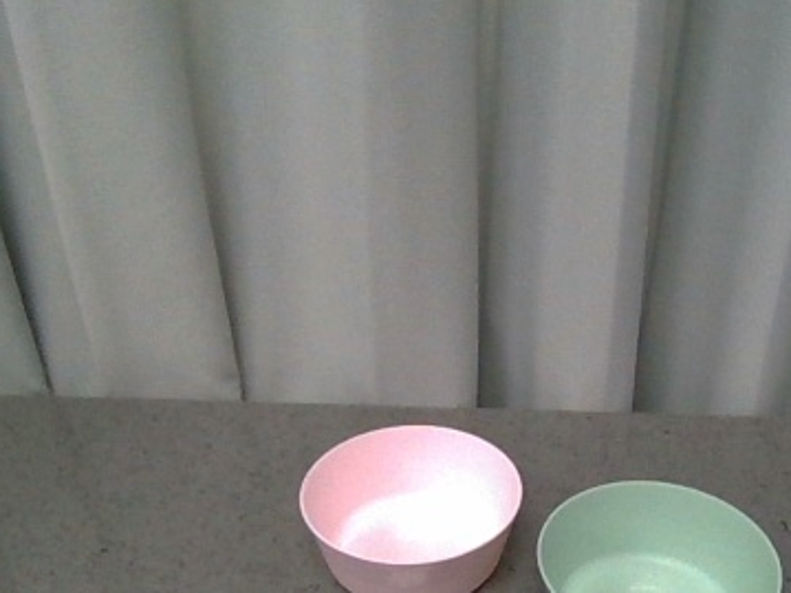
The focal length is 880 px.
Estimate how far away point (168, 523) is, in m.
0.525
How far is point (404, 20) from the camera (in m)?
0.490
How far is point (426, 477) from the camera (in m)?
0.533
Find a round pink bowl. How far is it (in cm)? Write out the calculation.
Location: (408, 505)
Opposite edges: (305, 518), (514, 518)
Size in the image = 514 − 305 = 209 px
Real size ≈ 11.4 cm
Depth = focal length × real size ÷ size in the image = 880 × 11.4 ÷ 209 = 48.0 cm
